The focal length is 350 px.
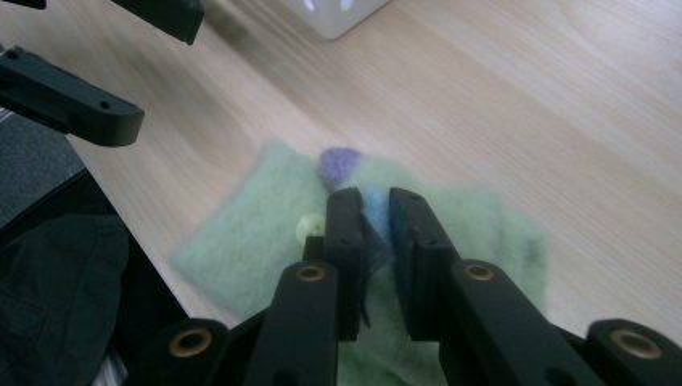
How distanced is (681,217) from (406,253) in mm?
144

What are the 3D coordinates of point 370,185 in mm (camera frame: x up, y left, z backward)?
(3, -13, -155)

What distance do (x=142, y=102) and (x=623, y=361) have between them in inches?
8.83

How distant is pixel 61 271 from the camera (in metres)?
0.244

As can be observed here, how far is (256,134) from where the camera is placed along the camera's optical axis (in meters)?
0.182

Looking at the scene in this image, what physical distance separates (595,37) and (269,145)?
182mm

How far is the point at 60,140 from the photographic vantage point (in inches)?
36.51

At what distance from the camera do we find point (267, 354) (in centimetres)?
4.9

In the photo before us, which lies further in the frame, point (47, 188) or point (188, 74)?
point (47, 188)

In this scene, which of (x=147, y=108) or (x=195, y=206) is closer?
(x=195, y=206)

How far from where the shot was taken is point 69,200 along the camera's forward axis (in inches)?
13.27

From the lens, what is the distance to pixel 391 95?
0.600ft

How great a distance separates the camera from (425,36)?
0.640 ft

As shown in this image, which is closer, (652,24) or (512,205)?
(512,205)

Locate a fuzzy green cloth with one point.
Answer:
(248,234)

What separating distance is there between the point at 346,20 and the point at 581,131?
0.132m

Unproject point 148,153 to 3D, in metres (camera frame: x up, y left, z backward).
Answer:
(0.021, 0.101, -0.183)

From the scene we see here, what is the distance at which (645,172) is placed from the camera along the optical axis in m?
0.155
